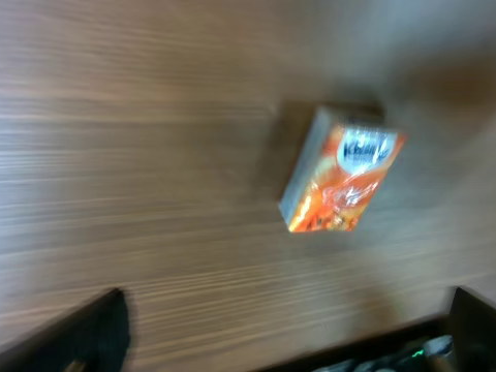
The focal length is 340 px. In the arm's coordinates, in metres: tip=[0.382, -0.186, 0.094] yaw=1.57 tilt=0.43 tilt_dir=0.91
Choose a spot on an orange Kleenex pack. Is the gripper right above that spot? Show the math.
Orange Kleenex pack: pixel (351, 149)
Where the gripper would land: (218, 126)
Offset right in the image ~ 0.063 m
Offset up in the image ~ -0.012 m
Image right, in the arm's axes = (cos(yaw), sin(yaw)) = (cos(1.57), sin(1.57)) = (0.001, 1.000)
Image up, in the arm's axes = (-sin(yaw), cos(yaw)) = (-1.000, 0.001)
Move = offset right * image right + offset up * image up = 0.063 * (0.001, 1.000) + (-0.012) * (-1.000, 0.001) = (0.012, 0.063) m
New position = tip + move = (0.382, -0.186) + (0.012, 0.063) = (0.394, -0.123) m
Length of the move = sqrt(0.012**2 + 0.063**2) = 0.064 m
Lined up (within 0.02 m)? 0.064 >= 0.02, so no
